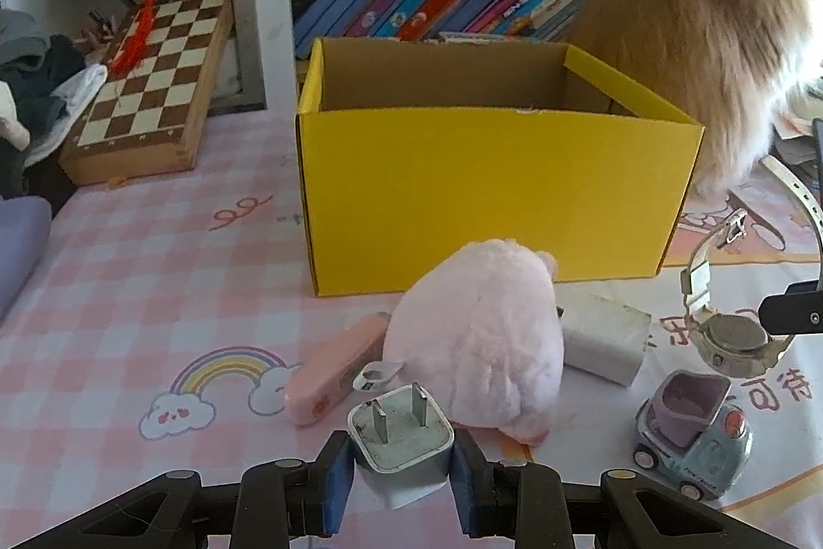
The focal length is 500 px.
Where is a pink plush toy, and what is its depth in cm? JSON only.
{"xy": [475, 332], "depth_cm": 18.6}
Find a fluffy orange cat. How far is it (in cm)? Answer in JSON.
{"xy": [708, 18], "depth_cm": 33.4}
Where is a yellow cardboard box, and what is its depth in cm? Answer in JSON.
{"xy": [431, 148], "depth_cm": 23.8}
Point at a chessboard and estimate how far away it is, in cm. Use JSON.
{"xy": [142, 124], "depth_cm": 40.3}
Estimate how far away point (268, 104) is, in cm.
55.0
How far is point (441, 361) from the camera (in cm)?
19.0
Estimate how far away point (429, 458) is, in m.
0.13
